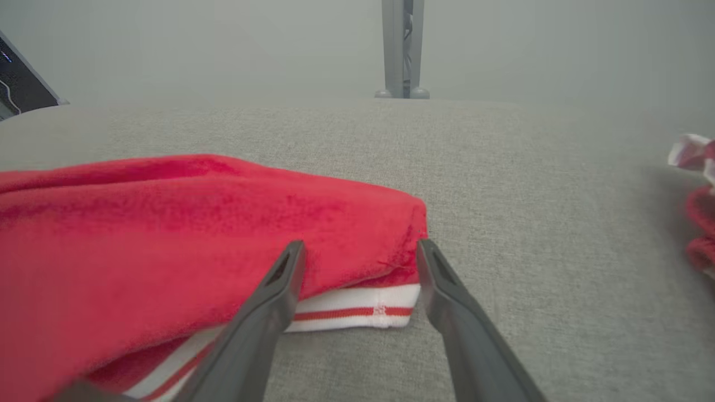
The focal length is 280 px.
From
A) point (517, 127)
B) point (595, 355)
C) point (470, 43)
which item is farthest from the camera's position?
point (470, 43)

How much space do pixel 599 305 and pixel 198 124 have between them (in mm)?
341

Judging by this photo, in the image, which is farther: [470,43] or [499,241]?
[470,43]

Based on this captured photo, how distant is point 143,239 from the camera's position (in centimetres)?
10.8

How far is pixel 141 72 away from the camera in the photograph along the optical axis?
65.8cm

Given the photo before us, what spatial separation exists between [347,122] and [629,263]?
216mm

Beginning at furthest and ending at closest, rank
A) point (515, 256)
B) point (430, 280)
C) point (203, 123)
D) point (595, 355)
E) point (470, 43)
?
point (470, 43) > point (203, 123) > point (515, 256) > point (595, 355) > point (430, 280)

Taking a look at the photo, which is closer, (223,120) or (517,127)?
(517,127)

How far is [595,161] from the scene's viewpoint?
186 mm

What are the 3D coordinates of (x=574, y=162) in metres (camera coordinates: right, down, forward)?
(0.150, -0.041, 0.187)

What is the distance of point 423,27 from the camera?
468 mm

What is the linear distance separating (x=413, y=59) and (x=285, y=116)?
35.9 centimetres

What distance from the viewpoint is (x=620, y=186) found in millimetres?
168

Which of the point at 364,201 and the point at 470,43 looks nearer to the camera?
the point at 364,201

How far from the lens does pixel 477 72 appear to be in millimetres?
501

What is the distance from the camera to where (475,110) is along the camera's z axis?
0.248 m

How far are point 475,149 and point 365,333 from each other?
0.156 meters

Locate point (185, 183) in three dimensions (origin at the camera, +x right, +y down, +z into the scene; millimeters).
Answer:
(-73, -16, 117)

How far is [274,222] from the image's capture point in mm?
118

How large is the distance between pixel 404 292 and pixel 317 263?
40 mm

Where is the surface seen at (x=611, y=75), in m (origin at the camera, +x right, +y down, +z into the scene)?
(0.430, -0.247, 0.445)

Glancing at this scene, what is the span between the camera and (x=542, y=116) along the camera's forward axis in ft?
0.766

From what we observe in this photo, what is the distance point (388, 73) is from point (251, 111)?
1.143 ft
